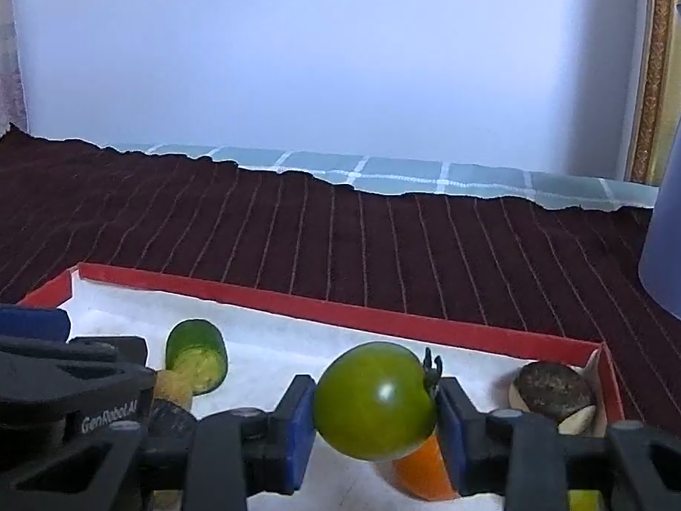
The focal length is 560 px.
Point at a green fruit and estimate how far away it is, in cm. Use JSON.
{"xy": [373, 400], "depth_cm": 12.4}
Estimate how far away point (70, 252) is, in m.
0.390
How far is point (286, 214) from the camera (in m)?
0.456
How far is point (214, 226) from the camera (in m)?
0.437
